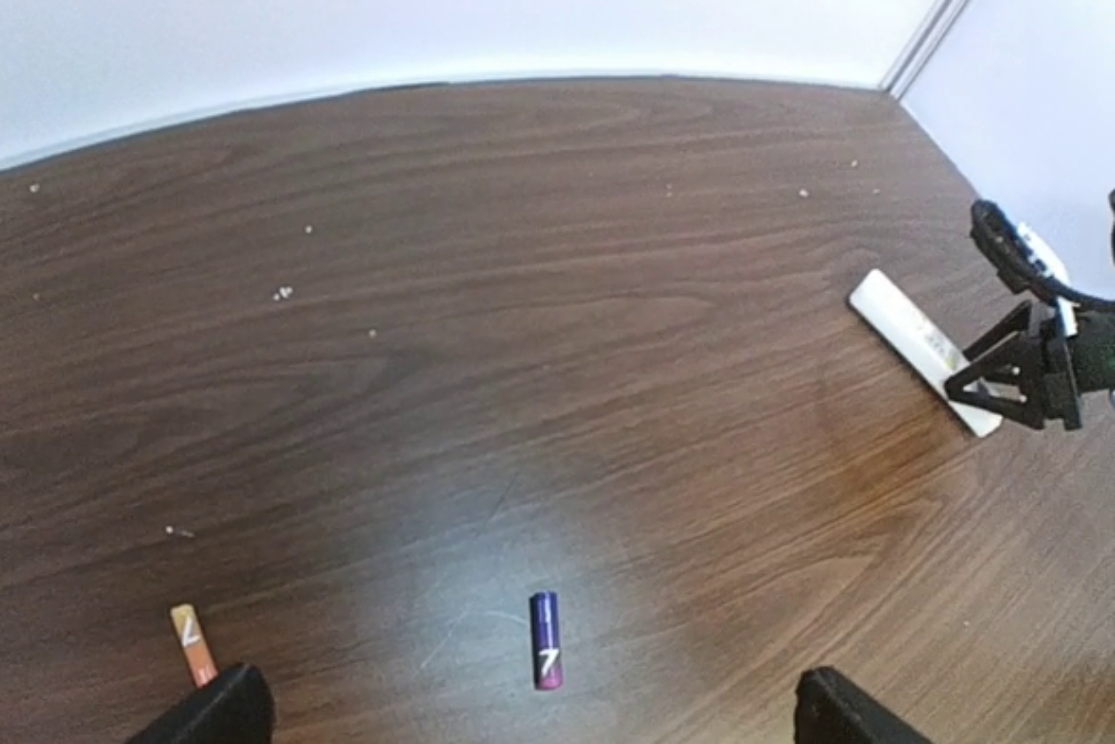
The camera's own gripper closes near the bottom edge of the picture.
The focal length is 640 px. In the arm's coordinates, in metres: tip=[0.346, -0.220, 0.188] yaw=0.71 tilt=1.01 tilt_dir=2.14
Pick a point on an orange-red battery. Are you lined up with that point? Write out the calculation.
Orange-red battery: at (194, 644)
Where the gripper would land if lowered vertically: (441, 730)
Offset right in the picture ≈ -0.107 m
Offset up in the picture ≈ 0.024 m
Picture right, in the arm's axes = (cos(yaw), sin(yaw)) = (cos(0.71), sin(0.71)) = (0.758, 0.652)
Picture up, in the arm's axes = (-sin(yaw), cos(yaw)) = (-0.652, 0.758)
Move = offset right · picture right + offset up · picture up = -0.107 · (0.758, 0.652) + 0.024 · (-0.652, 0.758) = (-0.097, -0.052) m
Goal = tip + move = (0.346, -0.220) + (-0.097, -0.052) = (0.249, -0.272) m
Length of the move = √((-0.097)² + (-0.052)²) = 0.110 m
Lined up (within 0.02 m)? 0.110 ≥ 0.02, so no
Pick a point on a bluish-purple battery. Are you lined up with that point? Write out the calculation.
Bluish-purple battery: at (544, 640)
Where the gripper would land if lowered vertically: (441, 730)
Offset right in the picture ≈ 0.042 m
Offset up in the picture ≈ 0.041 m
Picture right, in the arm's axes = (cos(yaw), sin(yaw)) = (cos(0.71), sin(0.71)) = (0.758, 0.652)
Picture up, in the arm's axes = (-sin(yaw), cos(yaw)) = (-0.652, 0.758)
Move = offset right · picture right + offset up · picture up = 0.042 · (0.758, 0.652) + 0.041 · (-0.652, 0.758) = (0.005, 0.058) m
Goal = tip + move = (0.346, -0.220) + (0.005, 0.058) = (0.351, -0.162) m
Length of the move = √(0.005² + 0.058²) = 0.058 m
Lined up (within 0.02 m)? 0.058 ≥ 0.02, so no
